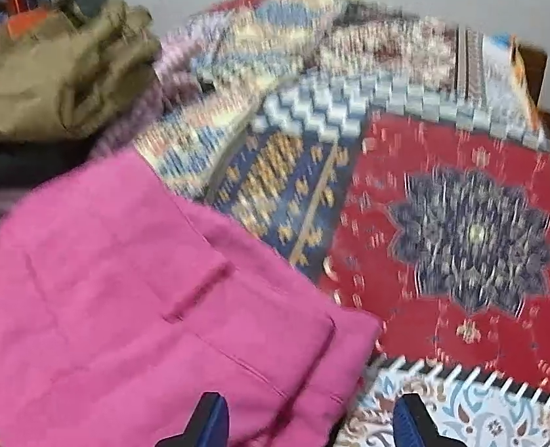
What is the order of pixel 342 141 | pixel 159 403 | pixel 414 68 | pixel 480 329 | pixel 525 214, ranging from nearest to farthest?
pixel 159 403 < pixel 480 329 < pixel 525 214 < pixel 342 141 < pixel 414 68

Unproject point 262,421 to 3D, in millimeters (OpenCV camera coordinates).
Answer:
(-6, 75, 141)

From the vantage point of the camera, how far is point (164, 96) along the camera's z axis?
1.440 feet

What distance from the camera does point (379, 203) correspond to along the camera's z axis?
0.881 ft

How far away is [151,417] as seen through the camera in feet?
0.45

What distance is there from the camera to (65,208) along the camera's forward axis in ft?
0.75

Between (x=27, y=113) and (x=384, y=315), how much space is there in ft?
1.11

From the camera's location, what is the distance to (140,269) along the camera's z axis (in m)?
0.20

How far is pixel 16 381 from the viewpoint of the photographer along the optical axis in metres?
0.15

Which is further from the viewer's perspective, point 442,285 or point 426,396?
point 442,285

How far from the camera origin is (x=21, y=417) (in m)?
0.14

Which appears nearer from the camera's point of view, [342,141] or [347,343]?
[347,343]

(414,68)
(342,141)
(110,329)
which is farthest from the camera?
(414,68)

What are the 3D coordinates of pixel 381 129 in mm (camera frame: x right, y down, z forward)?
(84, -78, 316)

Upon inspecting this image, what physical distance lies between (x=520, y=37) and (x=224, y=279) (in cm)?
156.5

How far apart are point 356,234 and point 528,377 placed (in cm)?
13.7

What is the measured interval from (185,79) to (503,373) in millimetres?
457

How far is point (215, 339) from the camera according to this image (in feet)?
0.56

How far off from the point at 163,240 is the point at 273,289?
0.07 meters

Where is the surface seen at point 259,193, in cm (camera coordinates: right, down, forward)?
(-1.0, -2.1, 27.4)

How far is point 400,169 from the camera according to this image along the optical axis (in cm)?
28.7

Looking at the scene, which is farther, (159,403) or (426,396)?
(426,396)

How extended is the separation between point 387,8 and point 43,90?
626mm
